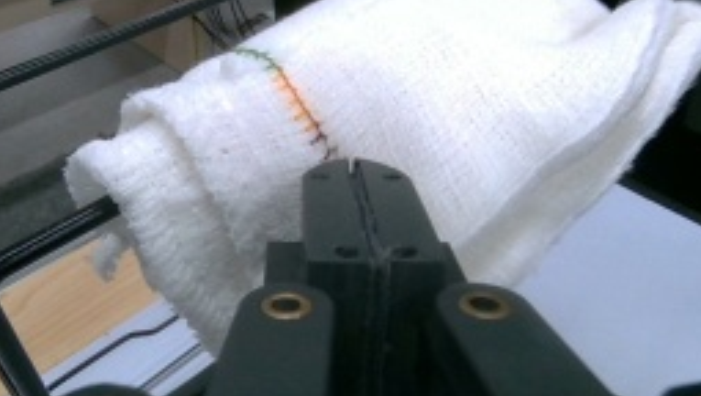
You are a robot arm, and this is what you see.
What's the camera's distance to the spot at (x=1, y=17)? approximately 1.208 metres
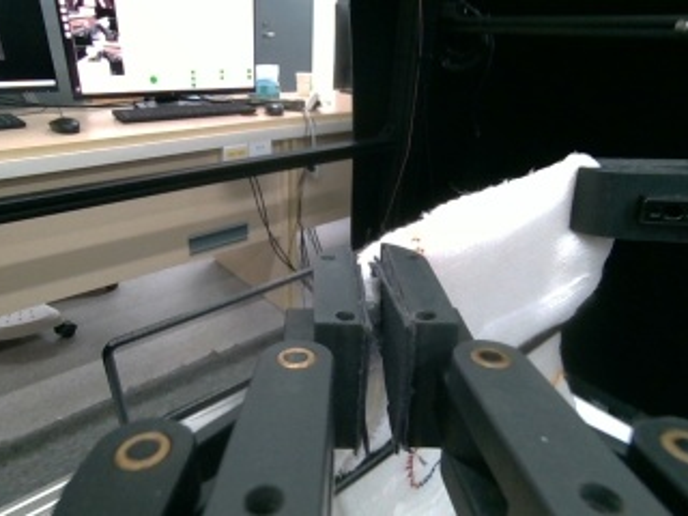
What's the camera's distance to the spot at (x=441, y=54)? approximately 1.333 metres
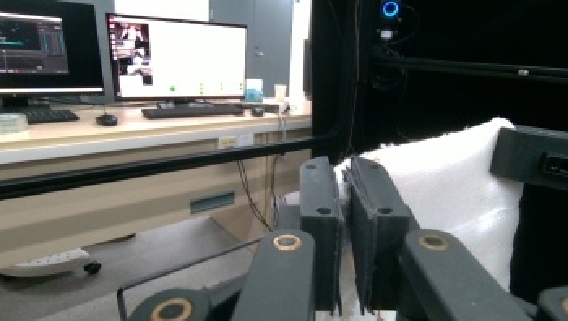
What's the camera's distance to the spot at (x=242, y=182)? approximately 1.655 metres
